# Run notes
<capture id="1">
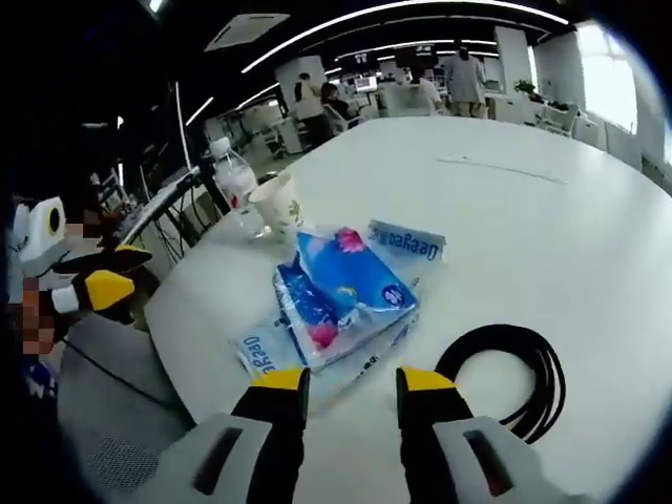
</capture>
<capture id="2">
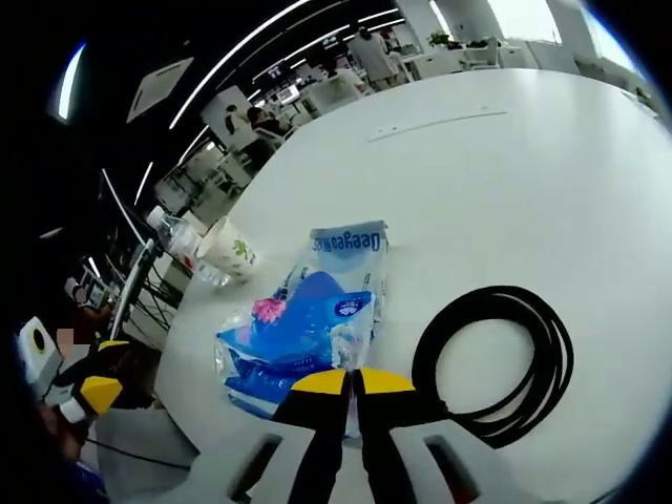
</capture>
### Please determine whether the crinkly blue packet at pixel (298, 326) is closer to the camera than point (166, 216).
yep

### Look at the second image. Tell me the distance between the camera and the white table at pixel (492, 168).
8.0 inches

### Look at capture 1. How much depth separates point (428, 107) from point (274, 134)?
67.8 inches

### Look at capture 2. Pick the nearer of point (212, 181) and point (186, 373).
point (186, 373)

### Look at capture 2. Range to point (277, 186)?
19.4 inches

